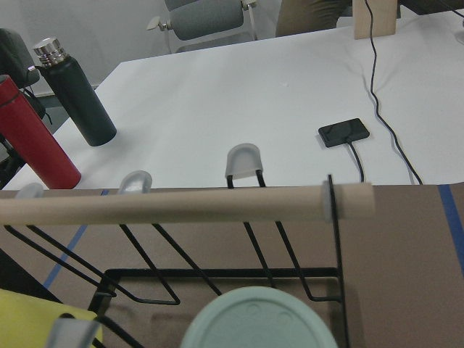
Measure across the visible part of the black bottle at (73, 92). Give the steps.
True span ~ 6.9 cm
Opposite edges: (60, 101), (88, 82)
Span in the image = sqrt((88 - 60)**2 + (101 - 82)**2) = 34 px
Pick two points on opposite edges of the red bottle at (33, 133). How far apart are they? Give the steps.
True span ~ 6.3 cm
Opposite edges: (14, 148), (44, 125)
Span in the image = sqrt((44 - 14)**2 + (148 - 125)**2) = 38 px
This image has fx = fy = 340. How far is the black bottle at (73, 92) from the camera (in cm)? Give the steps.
Distance = focal length * true span / span in the image = 340 * 6.9 / 34 = 69.0 cm
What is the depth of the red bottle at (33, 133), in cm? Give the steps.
Distance = focal length * true span / span in the image = 340 * 6.3 / 38 = 56.4 cm
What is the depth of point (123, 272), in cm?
34.3
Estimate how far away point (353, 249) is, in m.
0.306
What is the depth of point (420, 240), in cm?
29.7
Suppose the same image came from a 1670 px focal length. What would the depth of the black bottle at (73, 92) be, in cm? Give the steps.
Distance = focal length * true span / span in the image = 1670 * 6.9 / 34 = 338.9 cm
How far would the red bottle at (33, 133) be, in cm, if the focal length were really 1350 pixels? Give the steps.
Distance = focal length * true span / span in the image = 1350 * 6.3 / 38 = 223.8 cm
